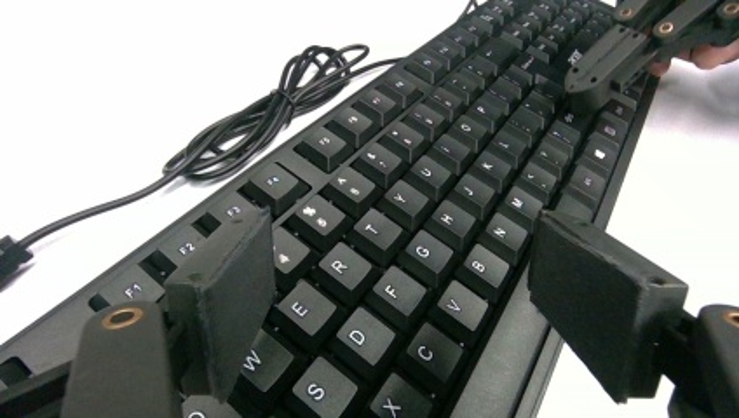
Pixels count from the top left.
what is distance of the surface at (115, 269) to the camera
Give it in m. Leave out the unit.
0.115
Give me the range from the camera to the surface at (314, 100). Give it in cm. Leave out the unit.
20.0
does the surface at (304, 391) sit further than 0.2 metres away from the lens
no
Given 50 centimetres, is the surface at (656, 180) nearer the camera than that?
yes
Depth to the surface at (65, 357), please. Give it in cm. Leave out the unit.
9.9
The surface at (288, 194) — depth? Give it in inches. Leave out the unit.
5.4
